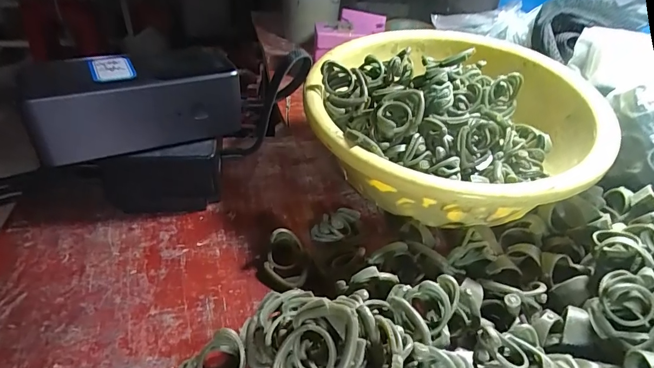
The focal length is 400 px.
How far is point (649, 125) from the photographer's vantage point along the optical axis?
289 mm

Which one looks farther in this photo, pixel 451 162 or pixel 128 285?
pixel 451 162

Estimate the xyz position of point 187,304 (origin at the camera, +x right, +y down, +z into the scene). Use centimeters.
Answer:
(-8.3, 7.1, 23.6)

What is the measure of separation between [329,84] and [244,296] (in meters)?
0.171

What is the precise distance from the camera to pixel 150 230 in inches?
11.10

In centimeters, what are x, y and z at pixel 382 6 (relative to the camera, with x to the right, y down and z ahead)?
(9.9, -31.9, 71.2)

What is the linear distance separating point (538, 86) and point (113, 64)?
13.47 inches

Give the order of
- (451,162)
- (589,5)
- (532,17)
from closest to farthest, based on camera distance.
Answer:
(451,162) < (589,5) < (532,17)

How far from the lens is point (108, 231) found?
0.906 ft

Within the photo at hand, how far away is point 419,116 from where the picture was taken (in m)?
0.278

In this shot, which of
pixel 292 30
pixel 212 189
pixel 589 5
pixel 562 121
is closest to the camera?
pixel 212 189

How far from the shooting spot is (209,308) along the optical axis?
23.5cm

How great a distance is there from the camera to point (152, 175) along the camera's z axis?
0.280 meters

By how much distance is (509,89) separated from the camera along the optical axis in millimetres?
335

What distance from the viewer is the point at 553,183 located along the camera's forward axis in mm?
235

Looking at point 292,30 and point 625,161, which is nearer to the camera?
point 625,161

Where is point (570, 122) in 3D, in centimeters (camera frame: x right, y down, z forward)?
(20.1, -5.1, 32.8)

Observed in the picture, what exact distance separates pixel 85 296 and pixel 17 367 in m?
0.045

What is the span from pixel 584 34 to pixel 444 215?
0.238 m

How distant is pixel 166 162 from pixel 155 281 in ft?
0.263

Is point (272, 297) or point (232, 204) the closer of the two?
point (272, 297)

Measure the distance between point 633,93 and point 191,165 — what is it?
13.08 inches

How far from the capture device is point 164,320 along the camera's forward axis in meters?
0.227
